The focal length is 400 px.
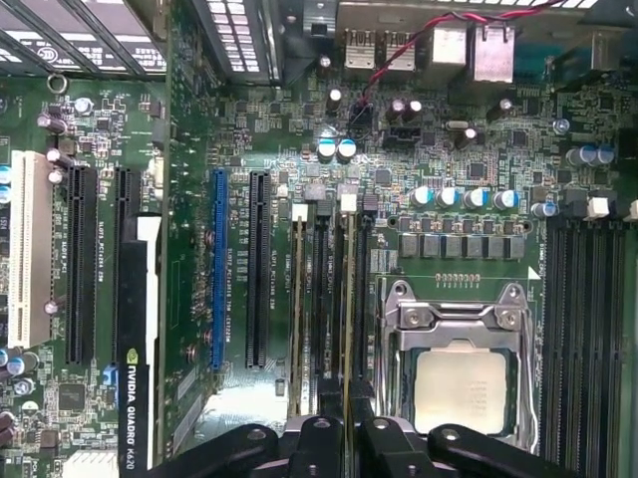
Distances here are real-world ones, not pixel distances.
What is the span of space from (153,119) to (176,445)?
0.462ft

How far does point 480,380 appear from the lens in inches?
7.29

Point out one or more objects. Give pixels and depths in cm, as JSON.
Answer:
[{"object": "CPU socket", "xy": [459, 373], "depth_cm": 18.5}]

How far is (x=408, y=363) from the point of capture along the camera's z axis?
0.607 feet

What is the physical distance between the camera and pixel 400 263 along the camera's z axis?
18.9 centimetres

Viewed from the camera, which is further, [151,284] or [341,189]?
[341,189]

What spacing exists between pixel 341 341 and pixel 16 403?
0.509ft

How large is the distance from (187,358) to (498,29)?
0.18 meters

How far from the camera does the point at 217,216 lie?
17.7 cm

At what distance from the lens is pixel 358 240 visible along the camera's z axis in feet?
0.60

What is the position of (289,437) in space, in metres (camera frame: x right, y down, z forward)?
(-0.008, 0.053, 0.109)

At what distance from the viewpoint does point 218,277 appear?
0.18 meters

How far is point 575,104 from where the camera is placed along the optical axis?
0.635 feet

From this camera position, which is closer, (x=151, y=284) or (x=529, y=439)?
(x=151, y=284)

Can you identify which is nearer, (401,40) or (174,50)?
(174,50)

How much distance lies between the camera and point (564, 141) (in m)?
0.19

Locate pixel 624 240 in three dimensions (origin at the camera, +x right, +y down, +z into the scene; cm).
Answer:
(15.0, -0.2, 19.0)
